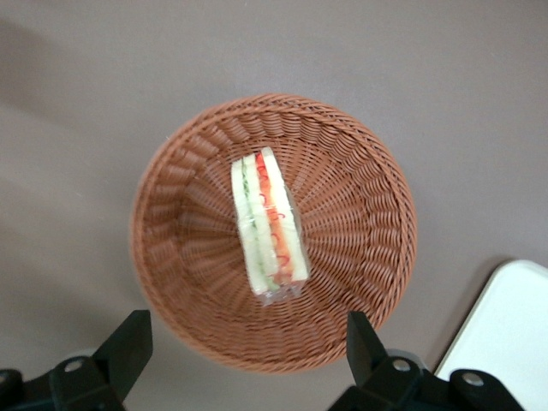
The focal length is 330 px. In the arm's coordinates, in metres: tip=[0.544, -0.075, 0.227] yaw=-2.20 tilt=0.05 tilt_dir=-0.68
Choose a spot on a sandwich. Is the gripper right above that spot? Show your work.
Sandwich: at (268, 227)
Spot straight below the gripper: (260, 258)
Error right in the image ~ 0.007 m
Error up in the image ~ 0.025 m
Image right, in the arm's axes = (cos(yaw), sin(yaw)) = (cos(-2.20), sin(-2.20)) = (-0.589, -0.808)
Image up, in the arm's axes = (-sin(yaw), cos(yaw)) = (0.808, -0.589)
Move = error right * image right + error up * image up = 0.007 * (-0.589, -0.808) + 0.025 * (0.808, -0.589) = (0.016, -0.020) m
Goal = tip + move = (0.544, -0.075) + (0.016, -0.020) = (0.560, -0.095) m
Length of the move = sqrt(0.016**2 + (-0.020)**2) = 0.026 m
Lined up (within 0.02 m)? 0.026 >= 0.02, so no
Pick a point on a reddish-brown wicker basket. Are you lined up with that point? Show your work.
Reddish-brown wicker basket: at (360, 198)
Spot straight below the gripper: (260, 258)
Error right in the image ~ 0.109 m
Error up in the image ~ 0.039 m
Image right, in the arm's axes = (cos(yaw), sin(yaw)) = (cos(-2.20), sin(-2.20)) = (-0.589, -0.808)
Image up, in the arm's axes = (-sin(yaw), cos(yaw)) = (0.808, -0.589)
Move = error right * image right + error up * image up = 0.109 * (-0.589, -0.808) + 0.039 * (0.808, -0.589) = (-0.033, -0.111) m
Goal = tip + move = (0.544, -0.075) + (-0.033, -0.111) = (0.511, -0.186) m
Length of the move = sqrt((-0.033)**2 + (-0.111)**2) = 0.116 m
Lined up (within 0.02 m)? 0.116 >= 0.02, so no
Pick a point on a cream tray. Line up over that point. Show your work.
Cream tray: at (514, 335)
Spot straight below the gripper: (260, 258)
Error right in the image ~ 0.307 m
Error up in the image ~ -0.135 m
Image right, in the arm's axes = (cos(yaw), sin(yaw)) = (cos(-2.20), sin(-2.20)) = (-0.589, -0.808)
Image up, in the arm's axes = (-sin(yaw), cos(yaw)) = (0.808, -0.589)
Move = error right * image right + error up * image up = 0.307 * (-0.589, -0.808) + (-0.135) * (0.808, -0.589) = (-0.290, -0.169) m
Goal = tip + move = (0.544, -0.075) + (-0.290, -0.169) = (0.254, -0.244) m
Length of the move = sqrt((-0.290)**2 + (-0.169)**2) = 0.336 m
Lined up before the move (within 0.02 m)? 0.336 >= 0.02, so no
